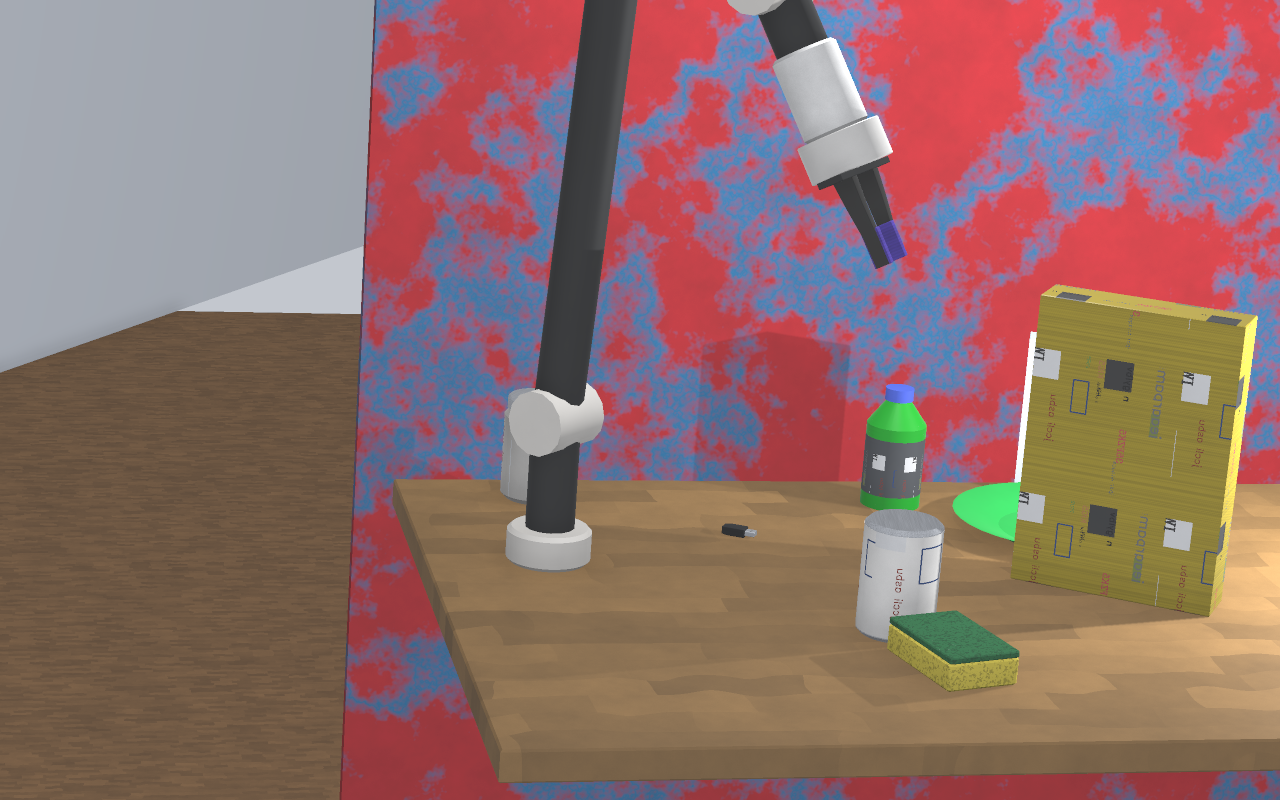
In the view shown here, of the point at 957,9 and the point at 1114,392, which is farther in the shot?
the point at 957,9

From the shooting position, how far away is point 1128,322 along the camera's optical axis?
2827mm

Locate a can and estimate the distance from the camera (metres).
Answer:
(898, 569), 2.704 metres

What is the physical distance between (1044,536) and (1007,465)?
2.040ft

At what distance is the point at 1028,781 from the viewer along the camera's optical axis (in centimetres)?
365.2

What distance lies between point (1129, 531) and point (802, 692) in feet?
1.496

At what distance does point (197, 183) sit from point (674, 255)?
4138mm

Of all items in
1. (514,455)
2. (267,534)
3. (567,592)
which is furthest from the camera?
(267,534)

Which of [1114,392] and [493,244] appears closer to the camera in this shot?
[1114,392]

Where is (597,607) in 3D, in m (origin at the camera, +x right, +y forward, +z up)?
(-0.040, 2.768, -0.195)

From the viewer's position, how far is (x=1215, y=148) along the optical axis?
346.7 cm

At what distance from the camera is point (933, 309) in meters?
3.453

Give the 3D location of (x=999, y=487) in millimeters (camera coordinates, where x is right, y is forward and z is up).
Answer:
(387, 3171, -94)

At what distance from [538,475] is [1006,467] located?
0.865 m

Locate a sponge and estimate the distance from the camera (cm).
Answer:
(953,650), 262.7 cm

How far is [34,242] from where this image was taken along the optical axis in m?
6.734

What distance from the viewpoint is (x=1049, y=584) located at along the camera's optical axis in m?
2.918

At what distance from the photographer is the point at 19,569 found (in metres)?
5.434

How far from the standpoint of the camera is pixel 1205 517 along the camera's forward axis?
9.317ft
